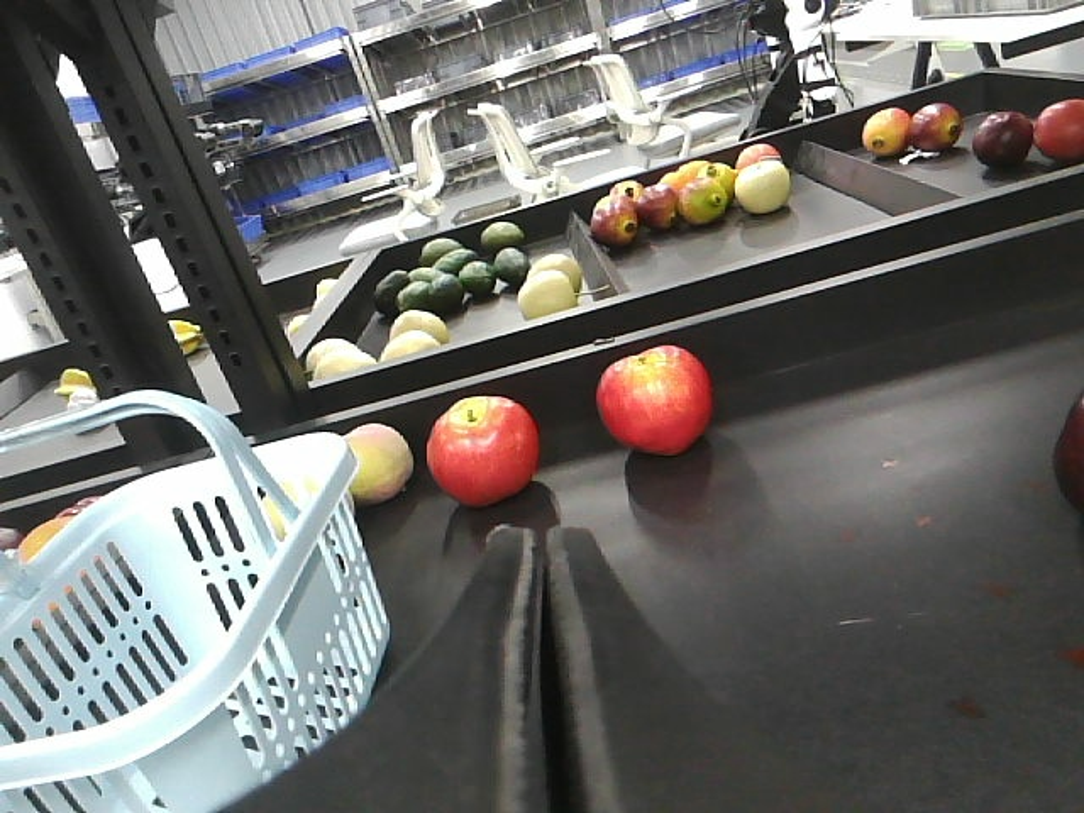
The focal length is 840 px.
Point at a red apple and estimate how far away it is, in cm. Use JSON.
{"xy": [652, 397], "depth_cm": 68.2}
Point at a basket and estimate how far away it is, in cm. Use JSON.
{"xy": [187, 647], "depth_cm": 60.9}
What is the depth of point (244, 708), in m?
0.389
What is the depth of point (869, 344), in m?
0.794
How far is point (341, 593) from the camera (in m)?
0.514
